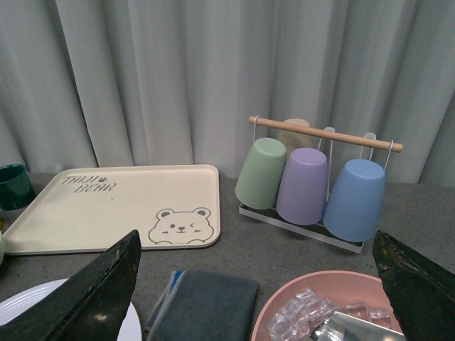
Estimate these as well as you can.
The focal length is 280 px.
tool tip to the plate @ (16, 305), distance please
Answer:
approximately 16.3 in
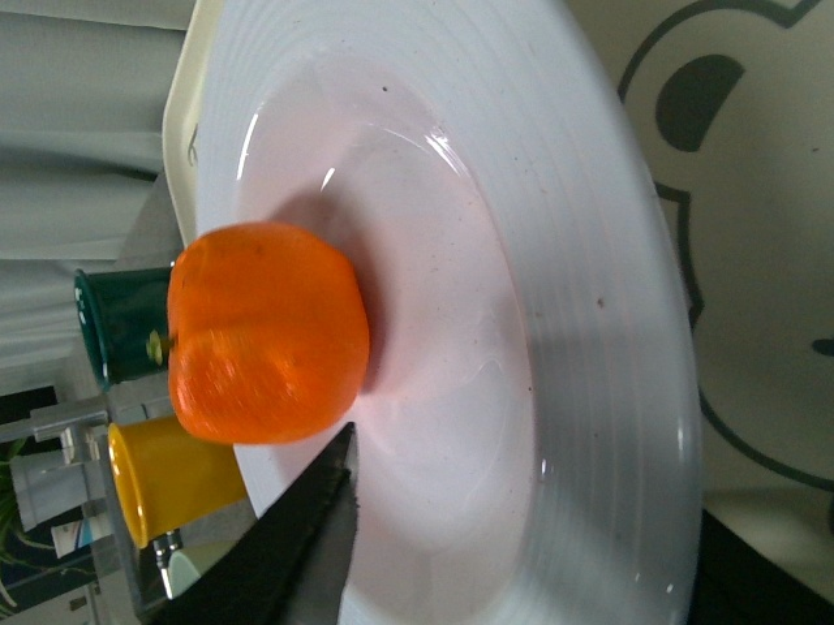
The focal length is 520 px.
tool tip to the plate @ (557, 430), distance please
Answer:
approximately 0.9 in
